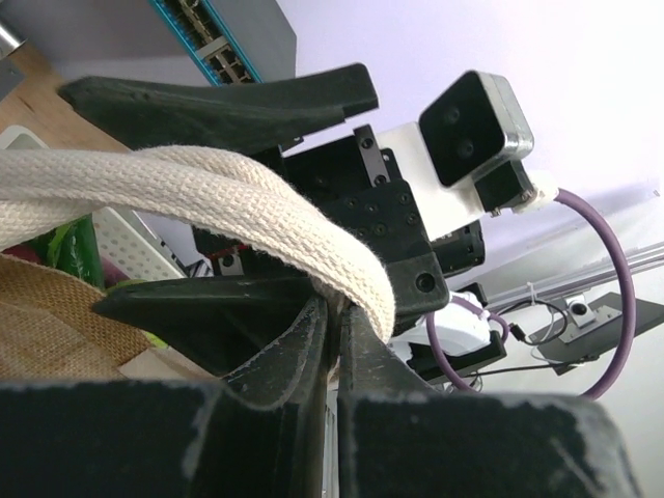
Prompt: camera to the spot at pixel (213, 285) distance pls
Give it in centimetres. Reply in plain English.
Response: Relative to the camera, the spot at pixel (213, 285) sits at a depth of 14.0 cm.

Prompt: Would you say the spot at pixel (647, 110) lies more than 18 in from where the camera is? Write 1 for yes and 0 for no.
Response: 1

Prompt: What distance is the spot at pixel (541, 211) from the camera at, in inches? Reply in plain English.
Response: Relative to the camera, the spot at pixel (541, 211) sits at a depth of 34.4 in.

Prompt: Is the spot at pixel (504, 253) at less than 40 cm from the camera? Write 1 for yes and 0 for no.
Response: 0

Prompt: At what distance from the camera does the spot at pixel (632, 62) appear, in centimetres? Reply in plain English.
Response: Measured from the camera, the spot at pixel (632, 62) is 71.4 cm away.

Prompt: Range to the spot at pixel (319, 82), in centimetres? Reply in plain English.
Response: The distance between the lens and the spot at pixel (319, 82) is 19.4 cm.

